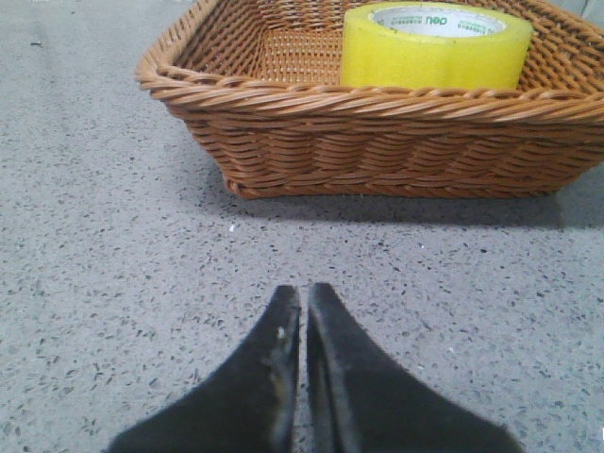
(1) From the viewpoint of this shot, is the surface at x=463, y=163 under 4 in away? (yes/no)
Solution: no
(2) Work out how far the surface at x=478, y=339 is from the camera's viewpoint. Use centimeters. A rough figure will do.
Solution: 17 cm
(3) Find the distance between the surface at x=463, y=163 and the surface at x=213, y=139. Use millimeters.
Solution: 116 mm
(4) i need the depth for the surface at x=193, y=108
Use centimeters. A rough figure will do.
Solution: 18 cm
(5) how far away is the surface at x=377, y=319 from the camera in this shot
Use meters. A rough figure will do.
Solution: 0.18 m
